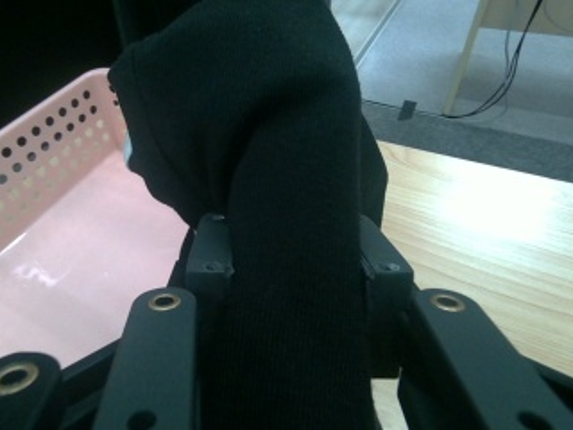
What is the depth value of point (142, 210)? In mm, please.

Point (142, 210) sits about 331mm away.

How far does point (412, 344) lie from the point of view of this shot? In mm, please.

That's 73mm.

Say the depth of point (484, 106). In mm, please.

It's roughly 1509mm from the lens.

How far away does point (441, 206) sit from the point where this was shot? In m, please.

Maybe 0.328m.

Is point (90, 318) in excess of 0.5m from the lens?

No.

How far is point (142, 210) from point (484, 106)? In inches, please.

That's roughly 59.4in.

